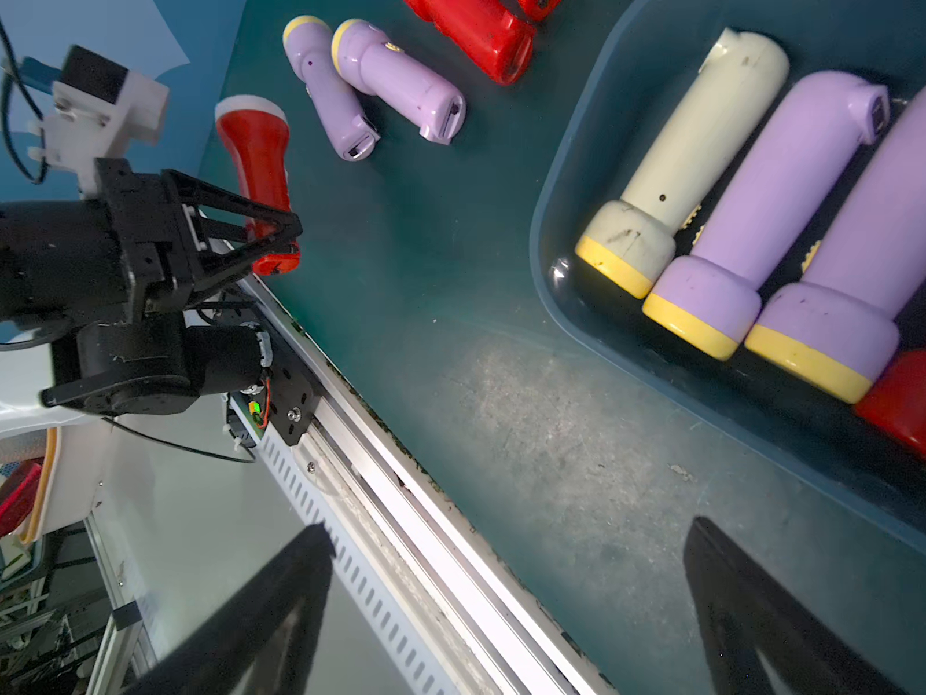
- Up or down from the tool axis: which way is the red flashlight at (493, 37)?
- You'd move up.
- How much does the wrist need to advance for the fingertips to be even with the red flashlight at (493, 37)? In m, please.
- 0.238 m along the approach axis.
